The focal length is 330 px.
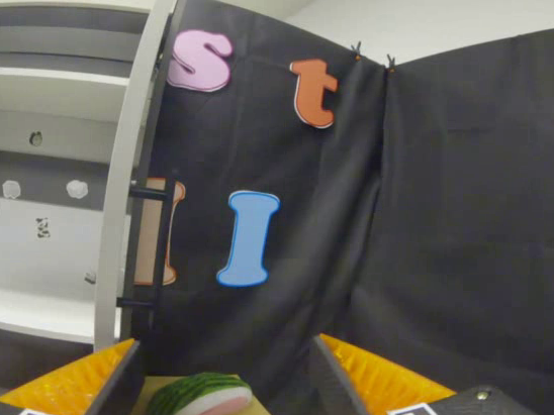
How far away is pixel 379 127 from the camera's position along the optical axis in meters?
1.090

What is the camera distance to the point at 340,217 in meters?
0.994

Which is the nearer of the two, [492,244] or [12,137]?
[12,137]

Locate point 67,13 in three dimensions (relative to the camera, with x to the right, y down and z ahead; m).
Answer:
(-0.353, -0.404, 0.390)

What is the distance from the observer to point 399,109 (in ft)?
3.508

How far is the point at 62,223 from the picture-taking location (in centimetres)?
60.5

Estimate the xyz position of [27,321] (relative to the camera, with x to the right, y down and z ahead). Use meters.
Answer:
(-0.425, 0.232, 0.409)

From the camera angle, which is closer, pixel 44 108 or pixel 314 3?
pixel 44 108

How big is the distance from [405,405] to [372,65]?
51.90 inches

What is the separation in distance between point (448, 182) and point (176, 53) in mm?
878

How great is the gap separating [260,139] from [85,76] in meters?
0.553

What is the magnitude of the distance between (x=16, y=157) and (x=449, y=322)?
45.91 inches

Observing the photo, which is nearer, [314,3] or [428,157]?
[428,157]

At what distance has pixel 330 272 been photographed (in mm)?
1022

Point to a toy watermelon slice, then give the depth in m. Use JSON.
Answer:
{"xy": [198, 402], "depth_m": 0.626}

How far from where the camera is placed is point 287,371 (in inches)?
39.12

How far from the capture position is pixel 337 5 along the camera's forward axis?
5.928 feet

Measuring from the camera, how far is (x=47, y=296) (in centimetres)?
58.0
